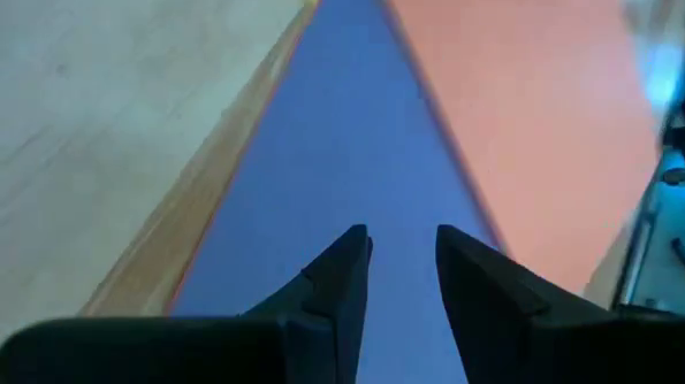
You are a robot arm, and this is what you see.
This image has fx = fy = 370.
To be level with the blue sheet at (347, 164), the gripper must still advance 5.5 centimetres.
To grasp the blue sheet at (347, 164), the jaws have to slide left.
